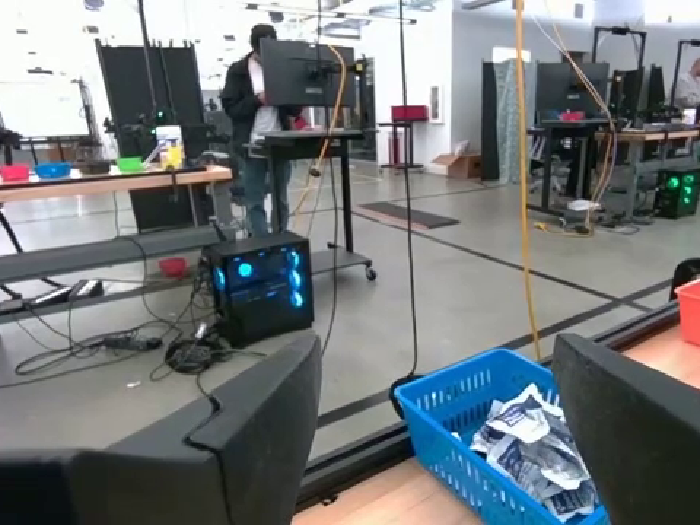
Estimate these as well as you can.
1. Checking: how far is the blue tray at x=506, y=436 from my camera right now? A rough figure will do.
Approximately 0.30 meters
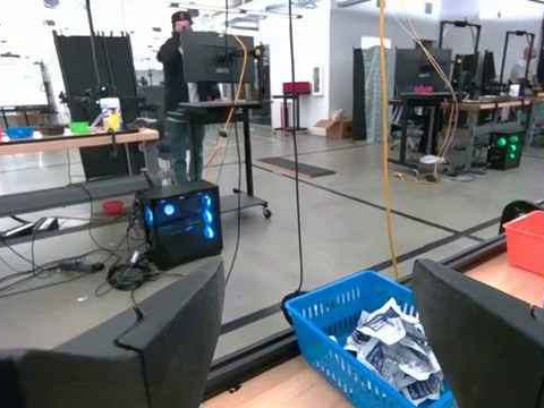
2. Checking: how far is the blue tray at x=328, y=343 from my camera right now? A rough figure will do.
Approximately 0.28 meters
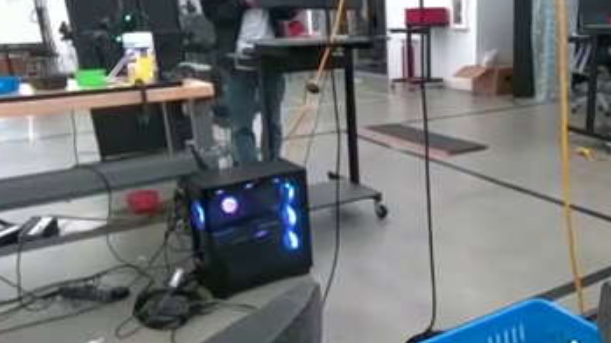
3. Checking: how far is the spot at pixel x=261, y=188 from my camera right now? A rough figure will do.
Approximately 2.00 meters
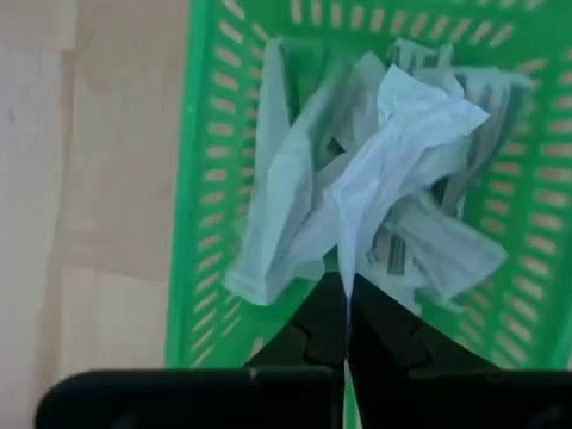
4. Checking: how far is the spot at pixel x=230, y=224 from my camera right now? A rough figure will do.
Approximately 0.13 meters
